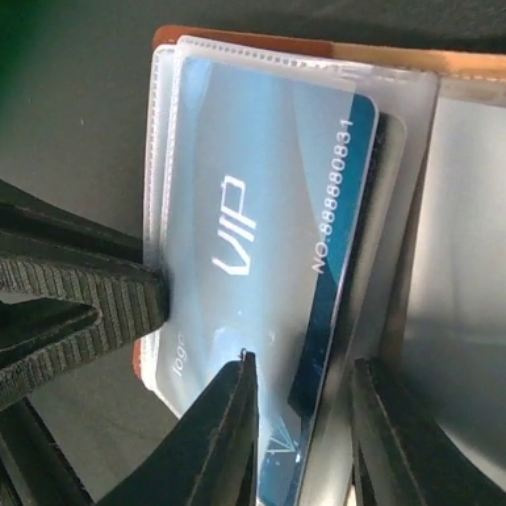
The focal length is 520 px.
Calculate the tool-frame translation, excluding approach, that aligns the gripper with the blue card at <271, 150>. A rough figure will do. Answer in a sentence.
The sideways and vertical offset from the gripper's axis to the blue card at <271, 150> is 1 cm left and 4 cm up.

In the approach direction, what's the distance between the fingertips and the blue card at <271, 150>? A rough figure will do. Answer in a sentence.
In the gripper's forward direction, the gap from the tips to the blue card at <271, 150> measures 2 cm.

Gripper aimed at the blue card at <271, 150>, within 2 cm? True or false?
False

